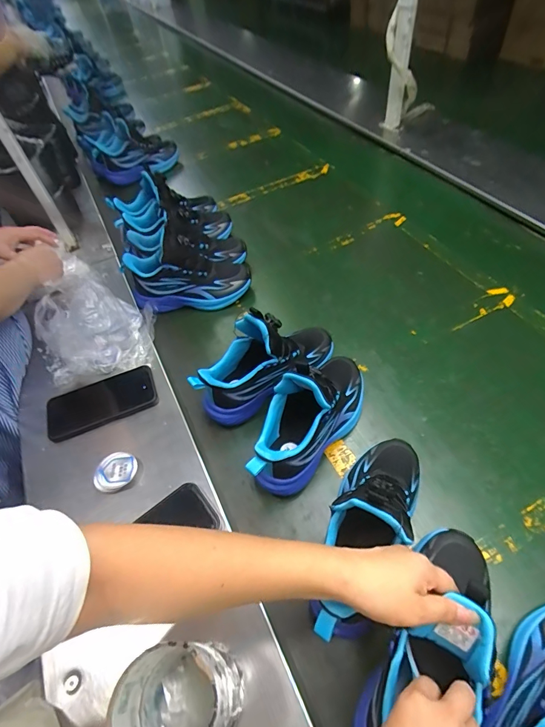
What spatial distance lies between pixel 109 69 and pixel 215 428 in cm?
222.9

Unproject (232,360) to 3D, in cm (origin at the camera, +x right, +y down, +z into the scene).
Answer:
(-6.0, -0.5, 56.6)

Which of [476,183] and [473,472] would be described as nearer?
[473,472]

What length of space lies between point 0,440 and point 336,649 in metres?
0.575

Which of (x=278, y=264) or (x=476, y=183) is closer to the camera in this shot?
(x=278, y=264)

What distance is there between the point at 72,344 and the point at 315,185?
2.419 feet

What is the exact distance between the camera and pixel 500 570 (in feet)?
1.414

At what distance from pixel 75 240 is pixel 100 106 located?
0.838 m

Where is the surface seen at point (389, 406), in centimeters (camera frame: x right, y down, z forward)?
(17.8, 6.6, 56.9)

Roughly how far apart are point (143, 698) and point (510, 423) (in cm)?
54.3

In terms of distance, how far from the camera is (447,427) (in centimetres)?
54.0

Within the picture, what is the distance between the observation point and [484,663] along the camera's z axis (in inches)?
11.44

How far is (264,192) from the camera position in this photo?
1014 mm

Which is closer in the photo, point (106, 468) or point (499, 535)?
point (499, 535)

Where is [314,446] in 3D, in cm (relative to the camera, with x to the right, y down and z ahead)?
(5.3, 10.5, 47.4)

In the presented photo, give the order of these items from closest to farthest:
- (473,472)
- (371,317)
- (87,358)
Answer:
1. (473,472)
2. (87,358)
3. (371,317)

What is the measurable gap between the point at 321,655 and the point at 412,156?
114.2cm

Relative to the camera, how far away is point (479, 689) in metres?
0.301

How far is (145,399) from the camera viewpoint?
23.44 inches

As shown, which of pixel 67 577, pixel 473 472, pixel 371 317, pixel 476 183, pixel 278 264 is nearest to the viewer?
pixel 67 577

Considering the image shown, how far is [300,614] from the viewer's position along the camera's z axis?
0.425 m

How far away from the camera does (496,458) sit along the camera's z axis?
0.510m

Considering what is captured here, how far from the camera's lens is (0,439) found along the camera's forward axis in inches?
23.65
